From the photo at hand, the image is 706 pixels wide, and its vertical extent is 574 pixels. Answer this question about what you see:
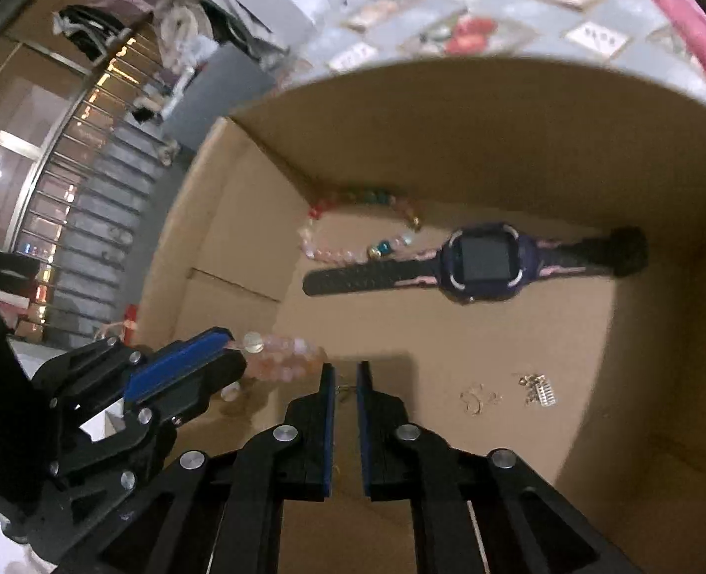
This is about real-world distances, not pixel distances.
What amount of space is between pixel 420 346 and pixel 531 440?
8.2 cm

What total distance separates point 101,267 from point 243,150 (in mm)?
2504

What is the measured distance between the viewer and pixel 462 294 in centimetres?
15.1

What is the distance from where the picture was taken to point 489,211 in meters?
0.163

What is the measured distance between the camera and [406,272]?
176mm

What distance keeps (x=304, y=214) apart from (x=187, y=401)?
176mm

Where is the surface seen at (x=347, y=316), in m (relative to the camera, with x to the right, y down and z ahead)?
(-0.004, 0.019, 0.196)

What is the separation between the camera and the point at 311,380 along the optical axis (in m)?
0.200

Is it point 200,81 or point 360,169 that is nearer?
point 360,169

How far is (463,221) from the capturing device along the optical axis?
0.559ft

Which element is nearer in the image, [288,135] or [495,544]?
[495,544]

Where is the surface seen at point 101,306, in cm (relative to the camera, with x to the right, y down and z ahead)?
(-205.5, 13.5, 187.4)

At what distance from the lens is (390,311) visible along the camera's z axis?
0.592ft

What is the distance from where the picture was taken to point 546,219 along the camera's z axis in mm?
143

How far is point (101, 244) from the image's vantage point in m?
1.776

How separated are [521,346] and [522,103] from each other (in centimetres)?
11.3

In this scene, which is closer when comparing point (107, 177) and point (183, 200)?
point (183, 200)

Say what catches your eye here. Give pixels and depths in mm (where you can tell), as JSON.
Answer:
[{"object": "dark purple watch", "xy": [482, 264], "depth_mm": 145}, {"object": "multicoloured bead bracelet", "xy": [335, 254]}, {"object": "metal railing", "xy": [67, 182]}, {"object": "box", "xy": [489, 72], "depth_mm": 79}]
